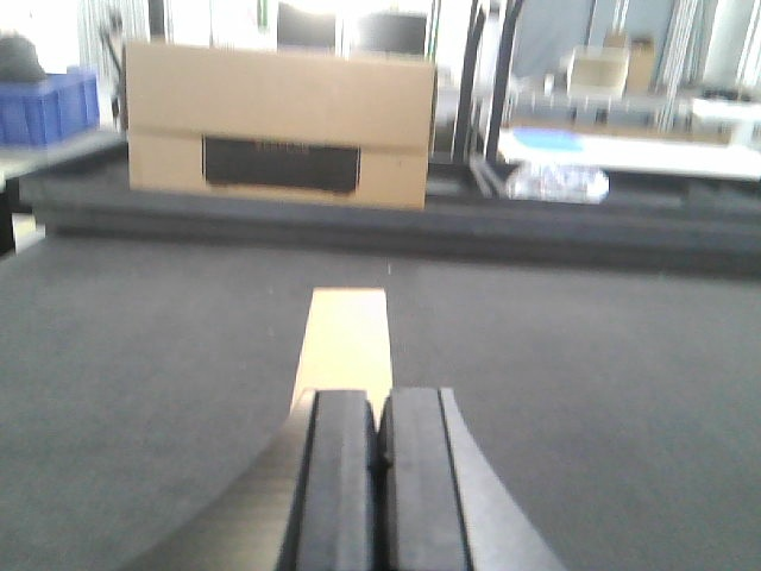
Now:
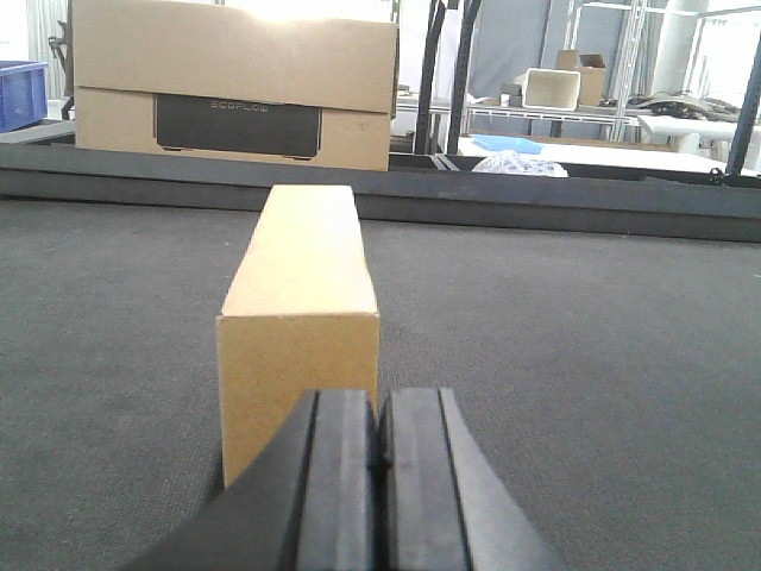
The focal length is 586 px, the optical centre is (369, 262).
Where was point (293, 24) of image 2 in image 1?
[334, 68]
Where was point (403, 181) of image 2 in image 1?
[439, 219]
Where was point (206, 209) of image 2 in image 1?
[250, 245]
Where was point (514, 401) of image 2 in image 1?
[537, 488]
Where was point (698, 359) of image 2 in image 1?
[722, 437]
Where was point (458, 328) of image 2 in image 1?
[488, 396]
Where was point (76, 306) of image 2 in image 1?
[135, 369]
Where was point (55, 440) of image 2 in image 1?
[122, 529]
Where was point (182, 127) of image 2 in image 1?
[229, 166]
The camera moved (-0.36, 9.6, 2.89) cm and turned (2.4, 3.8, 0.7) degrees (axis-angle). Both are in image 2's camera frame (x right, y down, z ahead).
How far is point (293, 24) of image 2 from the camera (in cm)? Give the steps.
Match in image 1: (334, 68)
Lens distortion: small
Without the rotation = (334, 68) rotated by (-2.4, -3.8, -0.7) degrees = (293, 94)
Parallax in y = 94 - 24 = 70 px
Pixels from centre = 94 - 262 = -168 px
Depth = (focal length * move down - pixels from centre * move ahead) / parallax = (586 * 9.6 - (-168) * 2.89) / 70 = (5625.6 - (-485.52)) / 70 = 6111.12 / 70 = 87.3 cm
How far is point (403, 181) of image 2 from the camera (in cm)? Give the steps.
Match in image 1: (439, 219)
Lens distortion: small
Without the rotation = (439, 219) rotated by (-2.4, -3.8, -0.7) degrees = (399, 243)
Parallax in y = 243 - 181 = 62 px
Pixels from centre = 243 - 262 = -19 px
Depth = (focal length * move down - pixels from centre * move ahead) / parallax = (586 * 9.6 - (-19) * 2.89) / 62 = (5625.6 - (-54.91)) / 62 = 5680.51 / 62 = 91.6 cm
